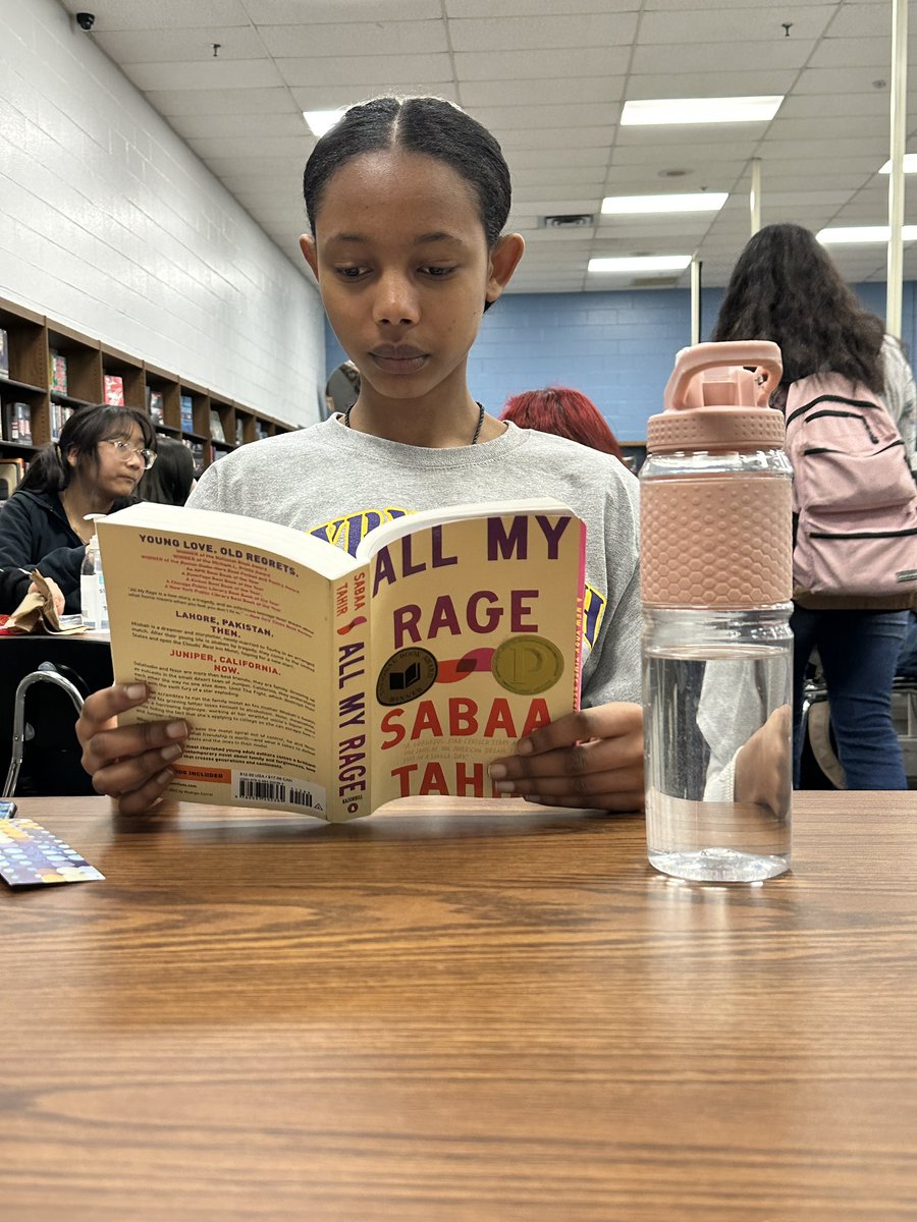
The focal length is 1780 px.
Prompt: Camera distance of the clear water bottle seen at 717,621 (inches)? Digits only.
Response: 37.3

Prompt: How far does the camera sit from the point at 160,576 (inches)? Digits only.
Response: 41.5

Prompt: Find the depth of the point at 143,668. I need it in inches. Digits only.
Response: 42.6

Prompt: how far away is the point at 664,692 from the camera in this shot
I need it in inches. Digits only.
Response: 38.4

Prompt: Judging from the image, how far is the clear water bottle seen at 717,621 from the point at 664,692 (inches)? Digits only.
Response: 2.1

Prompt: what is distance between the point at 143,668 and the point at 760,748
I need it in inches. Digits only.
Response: 14.8

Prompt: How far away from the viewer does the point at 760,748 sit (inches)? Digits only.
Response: 38.0

